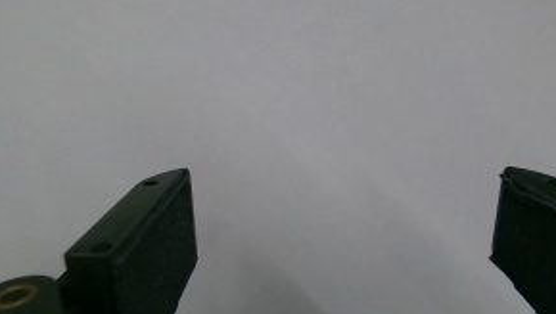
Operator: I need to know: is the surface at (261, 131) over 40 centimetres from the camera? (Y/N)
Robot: N.
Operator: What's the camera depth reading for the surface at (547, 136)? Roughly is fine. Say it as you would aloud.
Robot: Twenty-one centimetres.
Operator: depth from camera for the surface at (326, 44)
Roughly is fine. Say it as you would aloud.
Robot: Twenty-one centimetres.
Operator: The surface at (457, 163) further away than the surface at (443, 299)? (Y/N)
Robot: Y.
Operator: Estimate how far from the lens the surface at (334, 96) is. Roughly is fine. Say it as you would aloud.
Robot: Nineteen centimetres.
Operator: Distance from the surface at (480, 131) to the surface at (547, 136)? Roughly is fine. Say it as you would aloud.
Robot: Five centimetres.
